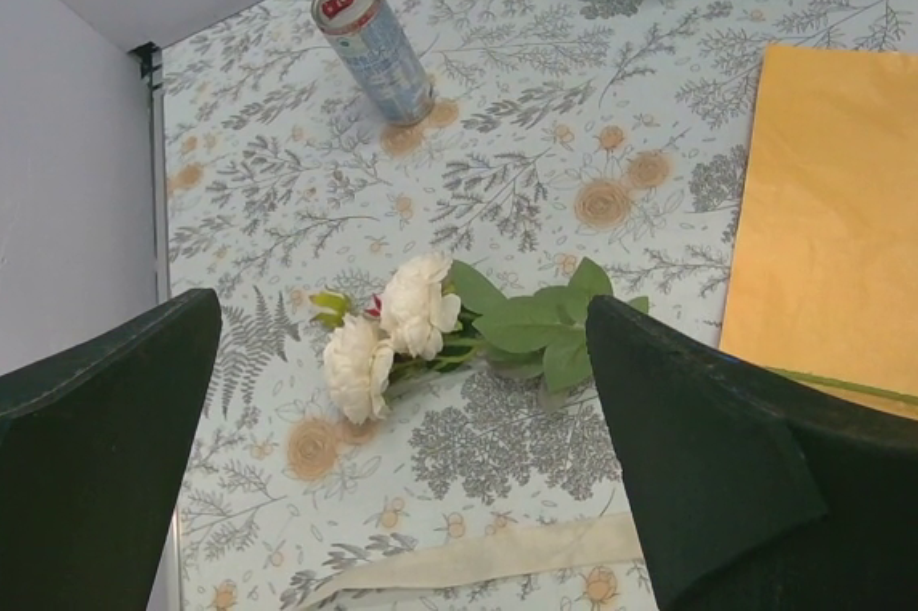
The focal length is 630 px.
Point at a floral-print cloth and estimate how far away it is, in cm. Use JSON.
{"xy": [588, 125], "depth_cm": 49.0}
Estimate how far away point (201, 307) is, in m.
0.139
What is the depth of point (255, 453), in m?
0.481
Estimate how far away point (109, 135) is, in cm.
65.1
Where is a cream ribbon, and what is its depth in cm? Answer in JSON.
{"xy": [599, 539], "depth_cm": 37.9}
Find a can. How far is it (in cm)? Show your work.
Location: (352, 13)
Edges: (346, 66), (403, 33)
Size in pixels = sqrt((403 - 346)**2 + (66 - 33)**2) = 66 px
True size ~ 4.9 cm
Depth = focal length * true size / size in pixels = 630 * 4.9 / 66 = 46.8 cm
